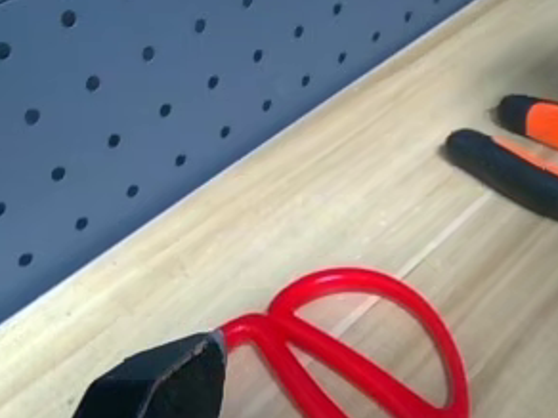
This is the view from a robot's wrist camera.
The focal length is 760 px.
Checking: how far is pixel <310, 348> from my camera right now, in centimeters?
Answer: 25.2
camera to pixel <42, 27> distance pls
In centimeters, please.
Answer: 26.1
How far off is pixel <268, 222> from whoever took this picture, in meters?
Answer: 0.311
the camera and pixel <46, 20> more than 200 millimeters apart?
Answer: yep
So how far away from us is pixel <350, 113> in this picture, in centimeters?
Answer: 35.8
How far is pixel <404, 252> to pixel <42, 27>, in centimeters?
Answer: 14.7
